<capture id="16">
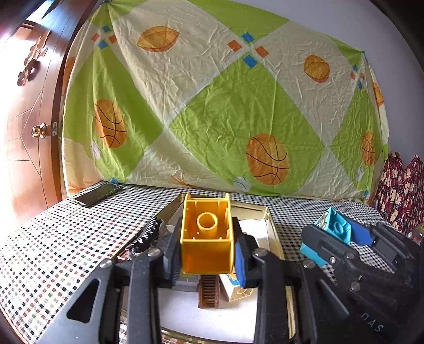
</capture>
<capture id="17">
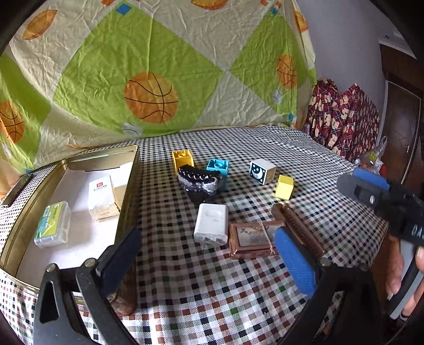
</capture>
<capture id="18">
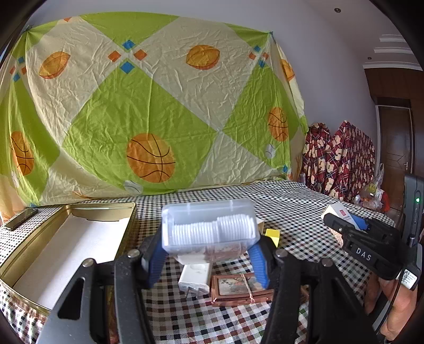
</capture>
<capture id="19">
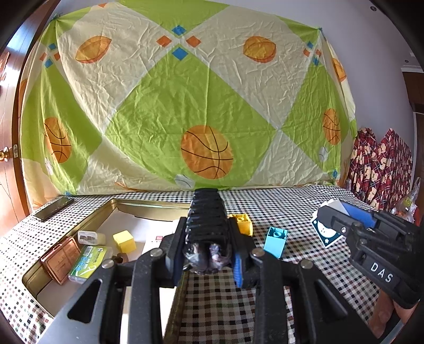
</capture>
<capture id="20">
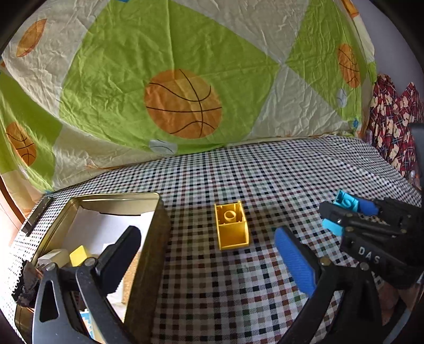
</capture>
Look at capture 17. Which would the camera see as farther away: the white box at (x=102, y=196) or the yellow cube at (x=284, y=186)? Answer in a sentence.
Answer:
It would be the yellow cube.
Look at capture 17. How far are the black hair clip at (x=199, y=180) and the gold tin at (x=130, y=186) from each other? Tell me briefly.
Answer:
Around 94 millimeters.
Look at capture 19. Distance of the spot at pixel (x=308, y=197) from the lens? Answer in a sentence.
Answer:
It's about 467 millimeters away.
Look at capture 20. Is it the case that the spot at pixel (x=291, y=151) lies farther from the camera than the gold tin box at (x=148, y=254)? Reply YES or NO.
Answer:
YES
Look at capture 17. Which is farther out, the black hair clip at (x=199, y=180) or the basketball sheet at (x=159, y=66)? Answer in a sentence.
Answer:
The basketball sheet, it's more distant.
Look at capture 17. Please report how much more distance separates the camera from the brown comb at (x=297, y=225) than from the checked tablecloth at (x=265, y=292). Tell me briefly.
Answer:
59 millimeters.
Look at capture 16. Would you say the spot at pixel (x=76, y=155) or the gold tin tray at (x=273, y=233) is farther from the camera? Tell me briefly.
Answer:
The spot at pixel (x=76, y=155).
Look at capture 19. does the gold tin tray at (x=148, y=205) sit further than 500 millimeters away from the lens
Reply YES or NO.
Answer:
NO
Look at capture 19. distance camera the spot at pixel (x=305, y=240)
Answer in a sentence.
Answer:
The depth is 265 millimeters.
